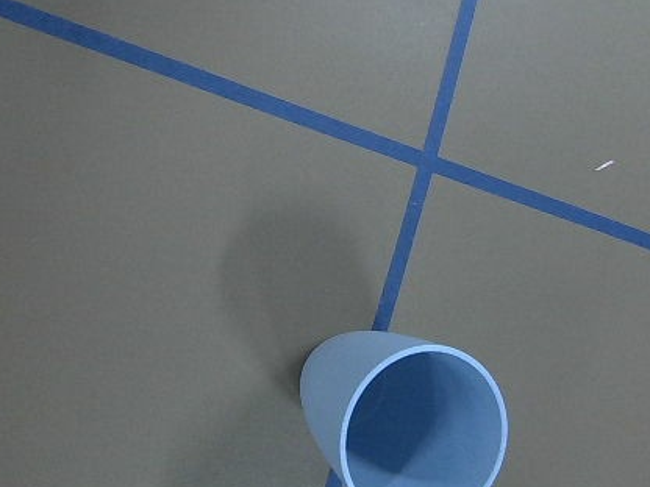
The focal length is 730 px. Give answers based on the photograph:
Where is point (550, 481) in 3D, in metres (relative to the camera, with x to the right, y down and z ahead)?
(0.140, 0.147, 0.459)

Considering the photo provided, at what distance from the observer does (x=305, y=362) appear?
15.89 inches

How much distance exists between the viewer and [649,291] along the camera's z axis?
0.48 m

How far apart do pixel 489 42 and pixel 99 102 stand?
22.9cm

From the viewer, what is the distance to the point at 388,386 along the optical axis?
40.2 cm

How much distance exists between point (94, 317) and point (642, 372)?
1.126 ft

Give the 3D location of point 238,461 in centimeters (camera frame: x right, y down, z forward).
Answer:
(-4.6, 11.6, 39.5)

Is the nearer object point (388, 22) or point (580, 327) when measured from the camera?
point (388, 22)

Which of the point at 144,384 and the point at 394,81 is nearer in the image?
the point at 144,384

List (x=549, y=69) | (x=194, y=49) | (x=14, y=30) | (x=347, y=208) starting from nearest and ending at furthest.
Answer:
(x=14, y=30), (x=194, y=49), (x=347, y=208), (x=549, y=69)

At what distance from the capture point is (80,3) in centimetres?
35.7

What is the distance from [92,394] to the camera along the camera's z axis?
37.0cm

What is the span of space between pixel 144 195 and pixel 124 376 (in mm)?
93

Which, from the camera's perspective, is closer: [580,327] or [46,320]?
[46,320]

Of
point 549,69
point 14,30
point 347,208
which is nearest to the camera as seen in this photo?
point 14,30

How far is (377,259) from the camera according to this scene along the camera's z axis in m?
0.41

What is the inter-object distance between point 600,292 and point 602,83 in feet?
0.44

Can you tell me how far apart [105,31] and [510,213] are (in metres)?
0.25

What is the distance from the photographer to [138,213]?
0.37m

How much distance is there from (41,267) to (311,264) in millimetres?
139

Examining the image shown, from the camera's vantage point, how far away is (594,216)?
0.46 meters

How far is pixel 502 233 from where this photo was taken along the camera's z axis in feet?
1.44

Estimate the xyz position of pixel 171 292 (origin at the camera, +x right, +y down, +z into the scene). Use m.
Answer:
(-0.080, 0.025, 0.379)
